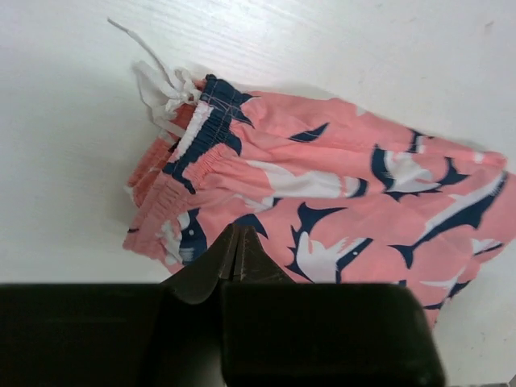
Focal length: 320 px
- gap fingertips the white drawstring (centimetres): 15
